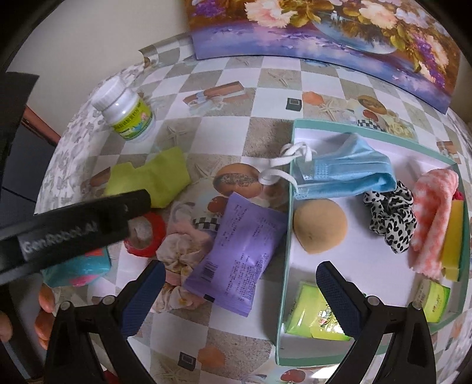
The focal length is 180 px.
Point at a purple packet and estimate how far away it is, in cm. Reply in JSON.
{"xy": [250, 234], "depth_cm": 15.4}
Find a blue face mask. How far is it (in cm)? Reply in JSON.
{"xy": [354, 169], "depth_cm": 11.8}
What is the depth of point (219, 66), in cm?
25.9
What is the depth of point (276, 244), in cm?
15.5
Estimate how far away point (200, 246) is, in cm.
16.0
